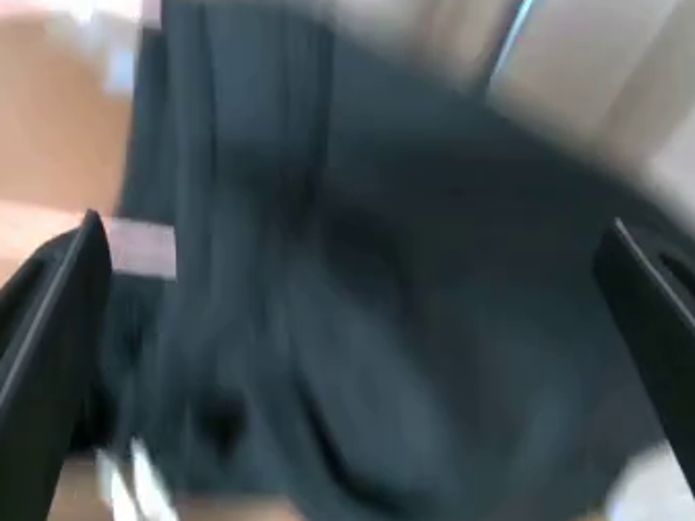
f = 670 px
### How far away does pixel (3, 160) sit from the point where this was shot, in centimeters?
approx. 155.7 cm

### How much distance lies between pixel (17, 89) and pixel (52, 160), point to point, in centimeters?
approx. 26.8 cm

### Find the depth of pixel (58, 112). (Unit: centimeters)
approx. 166.0 cm

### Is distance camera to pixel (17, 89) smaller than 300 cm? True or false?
true

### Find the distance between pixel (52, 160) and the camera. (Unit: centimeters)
approx. 157.7 cm

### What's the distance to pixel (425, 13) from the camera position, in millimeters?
approx. 813 mm

